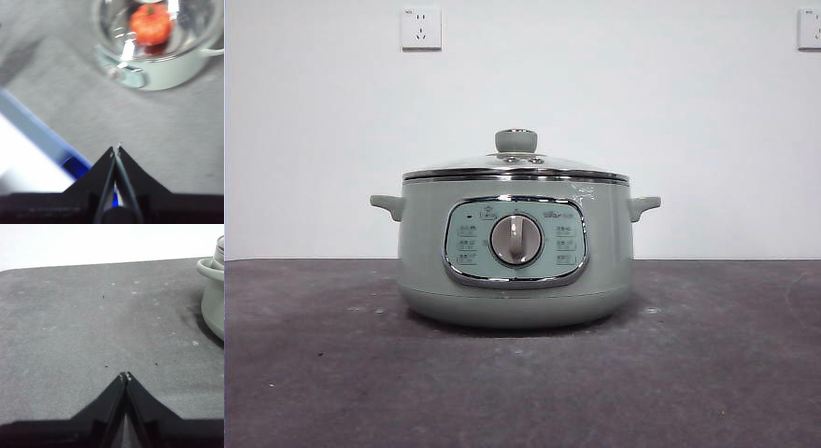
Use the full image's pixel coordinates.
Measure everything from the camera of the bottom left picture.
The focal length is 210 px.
How far is the spot at [144, 387] located from the spot at [143, 267], in centimeters? Tell me briefly.
50.2 cm
The spot at [143, 267] is how far from the camera, in centimeters? Answer in a sentence.
It's about 67.9 cm away.
what's the real distance the spot at [205, 306] to the spot at [98, 238]
Use centimeters. Answer in a sentence.
I get 48.9 cm.
So how far is the spot at [162, 356] from the spot at [101, 304], in centimeters? Tell me briefly.
Just about 21.1 cm.
Work out how far the spot at [199, 289] is from the camera's viewpoint. Use centimeters. Tell me briefly.
Estimated at 51.4 cm.
Camera distance of the spot at [162, 356], in centimeters? Answer in a sentence.
I'd say 31.8 cm.
Depth of the spot at [98, 238] from the viewer, in centimeters? Answer in a sentence.
I'd say 70.0 cm.
Order the spot at [205, 306] and the spot at [144, 387] by distance to the camera: which is closest? Answer in a sentence.
The spot at [144, 387] is closest.
